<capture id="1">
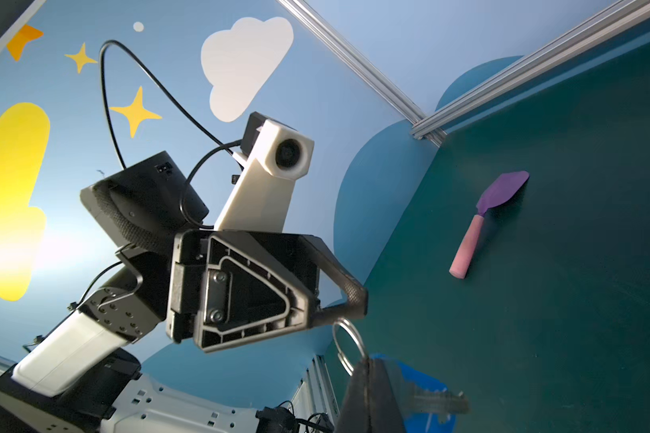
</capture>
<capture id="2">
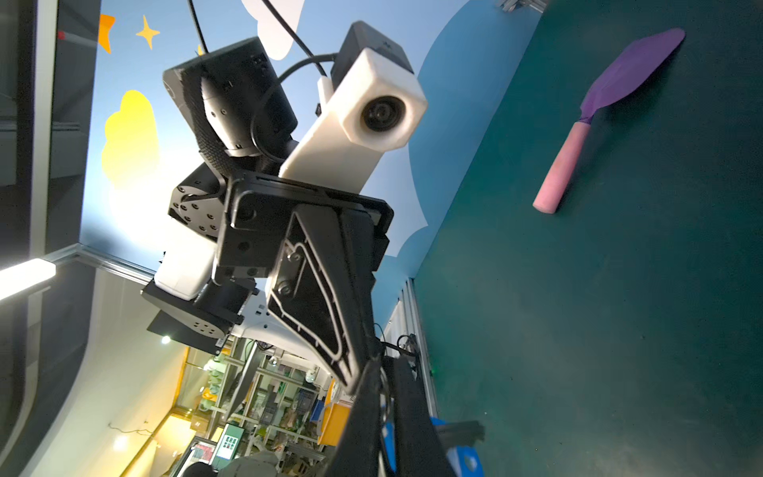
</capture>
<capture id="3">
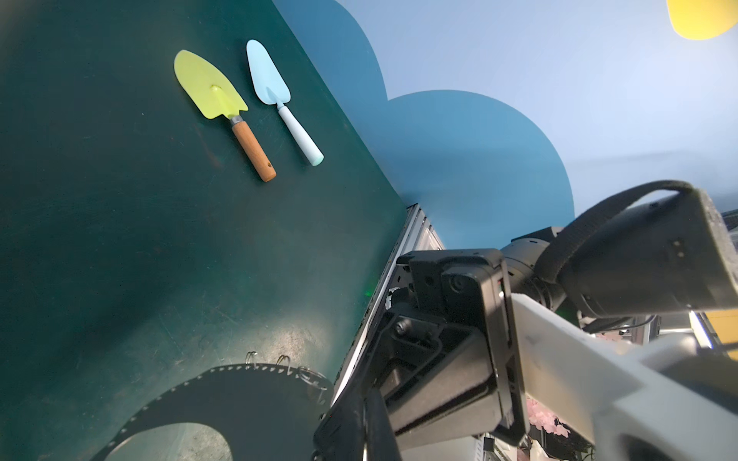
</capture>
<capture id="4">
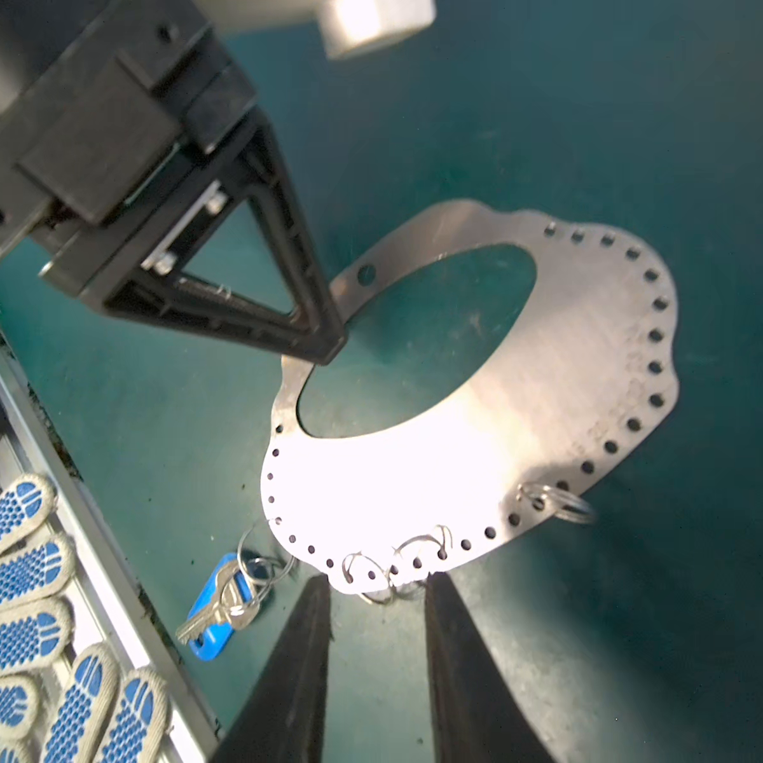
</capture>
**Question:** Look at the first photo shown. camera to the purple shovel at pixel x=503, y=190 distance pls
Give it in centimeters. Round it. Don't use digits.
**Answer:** forty-five centimetres

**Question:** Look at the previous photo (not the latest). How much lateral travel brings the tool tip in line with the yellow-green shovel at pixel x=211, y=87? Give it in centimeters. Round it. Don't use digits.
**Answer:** twenty centimetres to the left

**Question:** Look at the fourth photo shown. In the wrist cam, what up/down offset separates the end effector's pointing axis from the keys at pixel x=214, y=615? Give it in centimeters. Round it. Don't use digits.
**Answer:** nine centimetres down

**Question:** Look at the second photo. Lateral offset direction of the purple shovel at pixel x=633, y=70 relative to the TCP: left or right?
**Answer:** right

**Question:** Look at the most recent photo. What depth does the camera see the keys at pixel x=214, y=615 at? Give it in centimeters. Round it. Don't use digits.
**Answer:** eighteen centimetres

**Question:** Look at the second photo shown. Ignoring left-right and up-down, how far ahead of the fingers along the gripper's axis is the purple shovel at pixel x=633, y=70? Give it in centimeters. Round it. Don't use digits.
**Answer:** twenty-five centimetres

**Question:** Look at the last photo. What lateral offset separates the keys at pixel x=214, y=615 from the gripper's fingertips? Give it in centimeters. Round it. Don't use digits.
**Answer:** seven centimetres to the left

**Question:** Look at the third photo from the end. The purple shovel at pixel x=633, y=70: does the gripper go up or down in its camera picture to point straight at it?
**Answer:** up

